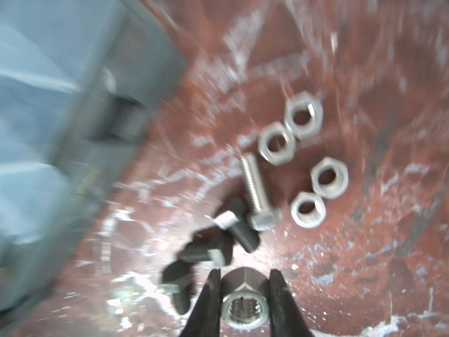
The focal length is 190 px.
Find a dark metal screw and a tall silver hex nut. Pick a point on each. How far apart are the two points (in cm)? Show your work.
Dark metal screw: pixel (230, 220), depth: about 13.4 cm
Tall silver hex nut: pixel (331, 190), depth: about 13.2 cm
Difference across the image: about 7.3 cm
Depth difference = 13.4 - 13.2 = 0.2 cm
Straight-line distance = sqrt(difference across the image^2 + depth difference^2) = sqrt(7.3^2 + 0.2^2) = 7.3 cm
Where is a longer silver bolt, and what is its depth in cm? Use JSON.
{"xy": [265, 215], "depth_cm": 13.3}
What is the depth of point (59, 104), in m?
0.145
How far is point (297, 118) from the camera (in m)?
0.136
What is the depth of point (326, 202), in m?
0.145
